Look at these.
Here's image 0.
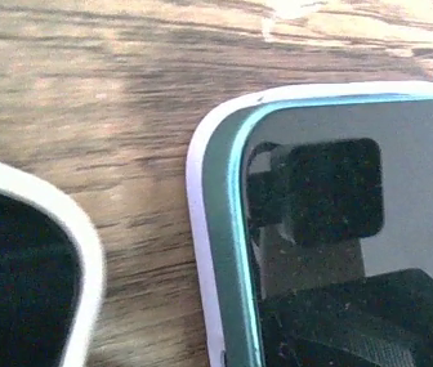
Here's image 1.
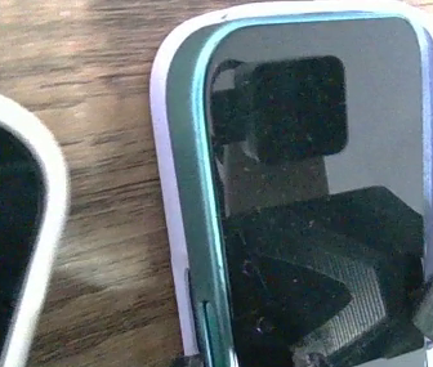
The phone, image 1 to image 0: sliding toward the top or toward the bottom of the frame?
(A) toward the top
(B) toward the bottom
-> (B) toward the bottom
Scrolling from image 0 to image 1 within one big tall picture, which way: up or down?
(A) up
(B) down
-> (B) down
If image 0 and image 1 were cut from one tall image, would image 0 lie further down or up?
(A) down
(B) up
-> (B) up
